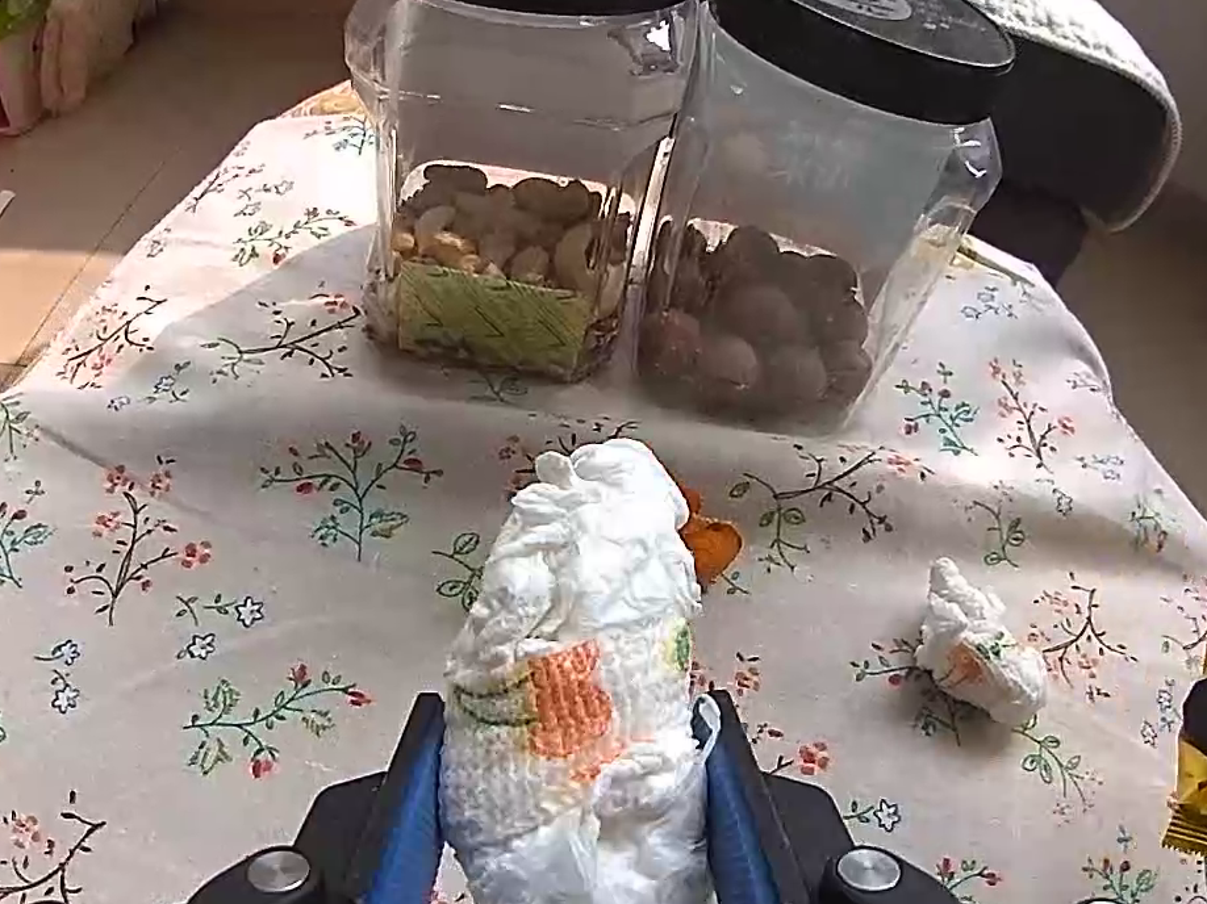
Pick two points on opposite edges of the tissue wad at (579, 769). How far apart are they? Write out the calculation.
Physical size ≈ 3.5 cm
Endpoints: (442, 775), (704, 764)
Size in the image = √((704 − 442)² + (775 − 764)²) = 262 px
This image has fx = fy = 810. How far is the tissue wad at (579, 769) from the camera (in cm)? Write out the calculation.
Depth = focal length × physical size ÷ size in the image = 810 × 3.5 ÷ 262 = 10.8 cm
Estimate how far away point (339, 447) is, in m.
0.256
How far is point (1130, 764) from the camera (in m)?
0.238
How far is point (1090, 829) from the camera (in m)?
0.223
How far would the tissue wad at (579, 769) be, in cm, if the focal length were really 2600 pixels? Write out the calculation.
Depth = focal length × physical size ÷ size in the image = 2600 × 3.5 ÷ 262 = 34.7 cm
